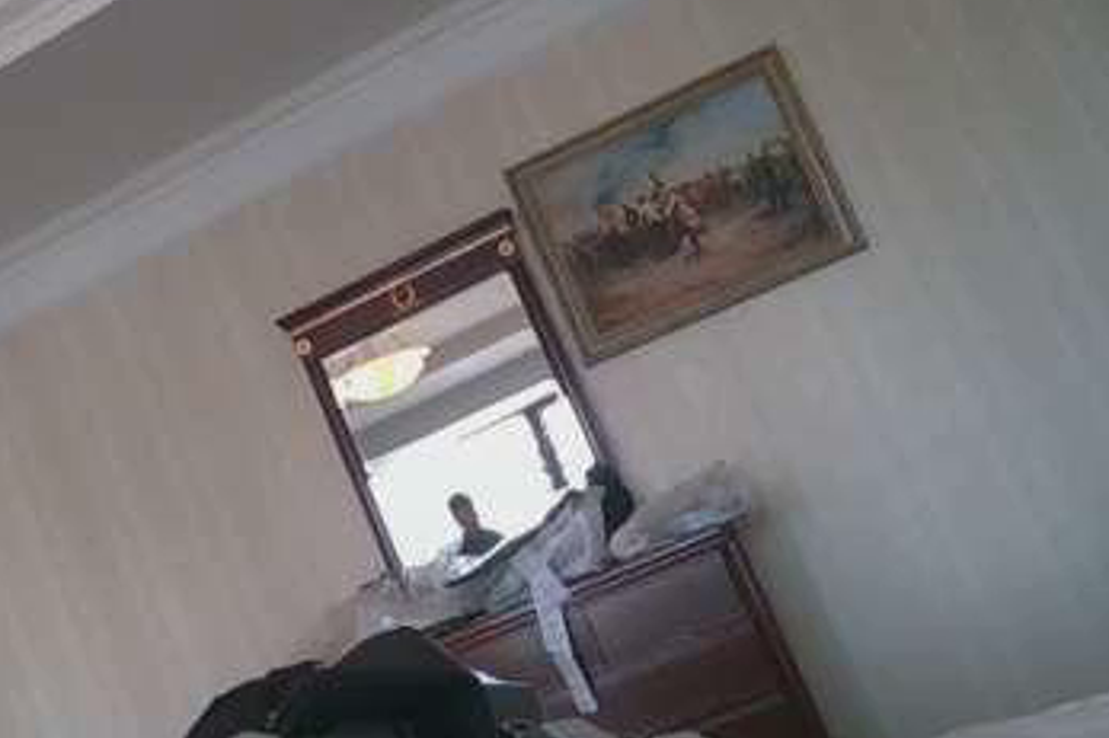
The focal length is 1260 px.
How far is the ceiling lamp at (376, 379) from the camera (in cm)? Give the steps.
Actual size ≈ 27.8 cm
Edges: (338, 394), (428, 360)
Size in pixels = √((428 - 338)² + (394 - 360)²) = 96 px
Depth = focal length × actual size / size in pixels = 1260 × 27.8 / 96 = 364.9 cm
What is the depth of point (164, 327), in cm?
383.8
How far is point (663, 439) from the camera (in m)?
3.409
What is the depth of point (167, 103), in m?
3.434
